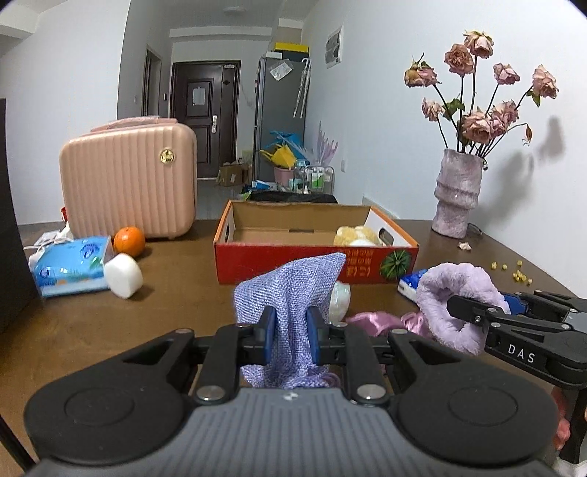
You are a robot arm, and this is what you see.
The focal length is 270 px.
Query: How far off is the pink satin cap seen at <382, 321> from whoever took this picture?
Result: 25.2 cm.
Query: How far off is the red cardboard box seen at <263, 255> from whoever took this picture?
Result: 39.3 cm.
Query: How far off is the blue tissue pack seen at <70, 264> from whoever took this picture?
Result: 32.0 cm.
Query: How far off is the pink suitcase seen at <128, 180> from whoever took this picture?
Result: 45.6 cm.
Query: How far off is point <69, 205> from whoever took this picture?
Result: 43.3 cm.
